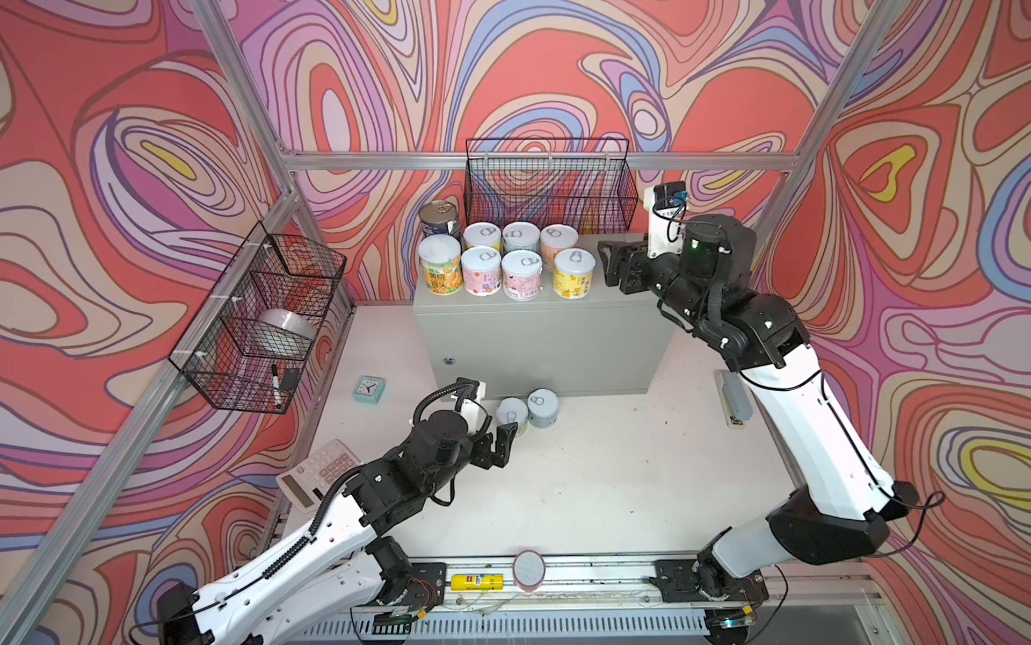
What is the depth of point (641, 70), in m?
0.818
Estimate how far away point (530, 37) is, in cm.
76.3
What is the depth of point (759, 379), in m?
0.425
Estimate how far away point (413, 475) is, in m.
0.538
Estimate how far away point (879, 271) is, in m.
0.732
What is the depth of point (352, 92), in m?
0.827
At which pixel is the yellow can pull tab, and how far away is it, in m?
(480, 233), 0.790 m
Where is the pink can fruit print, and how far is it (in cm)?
(522, 267), 73.0 cm
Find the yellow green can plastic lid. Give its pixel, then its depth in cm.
(440, 253), 70.6 cm
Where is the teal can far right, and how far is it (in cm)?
(516, 235), 78.7 cm
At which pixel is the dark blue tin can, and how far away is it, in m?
(438, 216), 0.750 m
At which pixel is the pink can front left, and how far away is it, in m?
(481, 264), 0.730 m
